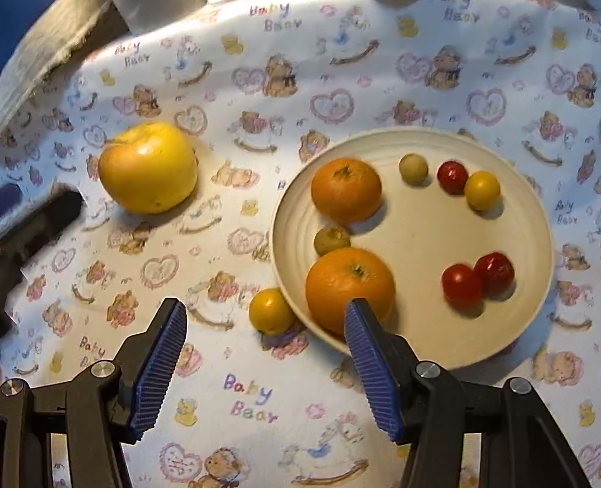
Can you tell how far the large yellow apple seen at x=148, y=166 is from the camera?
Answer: 10 inches
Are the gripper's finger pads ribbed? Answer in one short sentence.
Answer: Yes, the finger pads have ribbed surfaces.
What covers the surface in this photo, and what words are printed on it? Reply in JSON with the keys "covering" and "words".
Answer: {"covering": "patterned cloth", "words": "Baby Bear"}
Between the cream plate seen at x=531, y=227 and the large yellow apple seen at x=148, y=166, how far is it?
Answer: 12 inches
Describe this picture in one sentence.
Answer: A robot gripper hovers over a cloth with a teddy bear pattern, where a round plate holds two orange citrus fruits and several small round fruits, with a yellow apple and a small yellow fruit lying off the plate.
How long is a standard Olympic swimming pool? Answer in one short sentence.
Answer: An Olympic swimming pool is 50 metres long.
